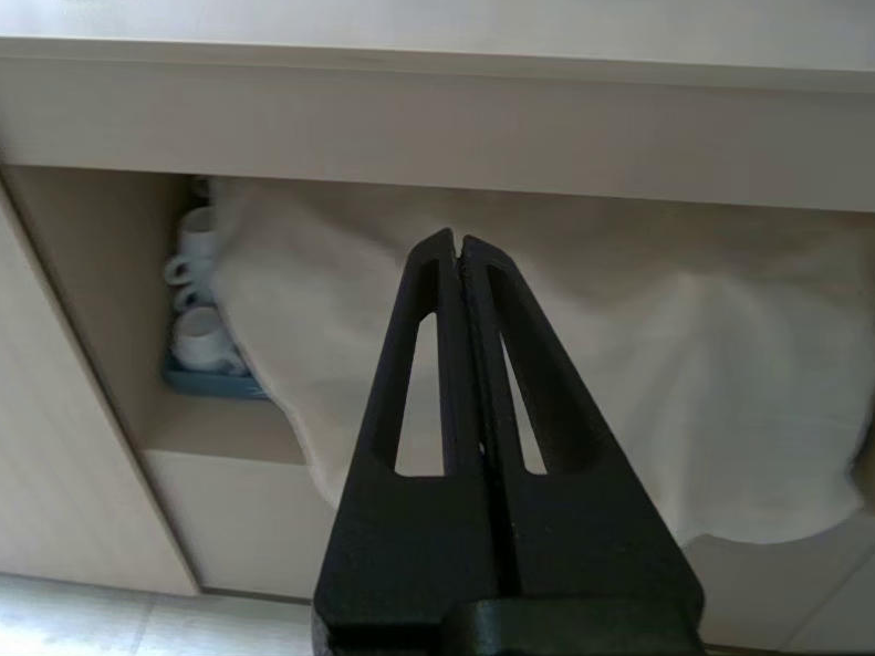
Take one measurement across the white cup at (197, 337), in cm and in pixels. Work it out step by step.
True span ≈ 7.9 cm
Opposite edges: (184, 313), (217, 372)
Apparent span = √((217 - 184)² + (372 - 313)²) = 68 px
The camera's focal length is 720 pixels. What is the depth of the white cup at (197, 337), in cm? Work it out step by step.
Distance from the camera = focal length · true span / apparent span = 720 · 7.9 / 68 = 83.6 cm
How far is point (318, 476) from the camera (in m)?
0.783
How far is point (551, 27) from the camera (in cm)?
45.7
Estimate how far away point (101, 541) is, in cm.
95.8
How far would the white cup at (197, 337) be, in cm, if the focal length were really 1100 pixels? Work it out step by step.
Distance from the camera = focal length · true span / apparent span = 1100 · 7.9 / 68 = 127.8 cm
